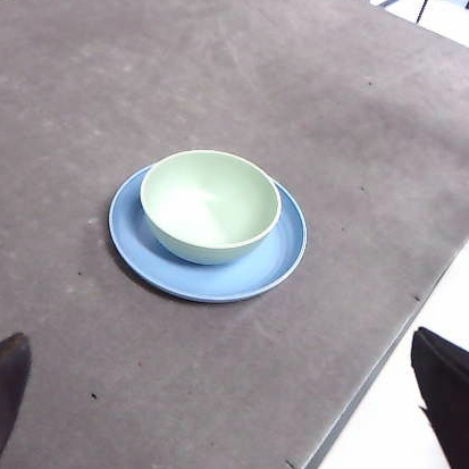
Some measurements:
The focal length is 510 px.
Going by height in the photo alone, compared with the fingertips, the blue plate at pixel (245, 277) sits higher.
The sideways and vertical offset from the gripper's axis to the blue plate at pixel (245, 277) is 21 millimeters right and 157 millimeters down.
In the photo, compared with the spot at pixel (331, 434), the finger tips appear higher.
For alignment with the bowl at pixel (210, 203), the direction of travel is left.
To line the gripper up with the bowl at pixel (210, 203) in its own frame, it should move 15 millimeters left and 108 millimeters down.
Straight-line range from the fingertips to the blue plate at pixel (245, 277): 381 millimeters.
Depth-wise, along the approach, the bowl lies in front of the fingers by 429 millimeters.
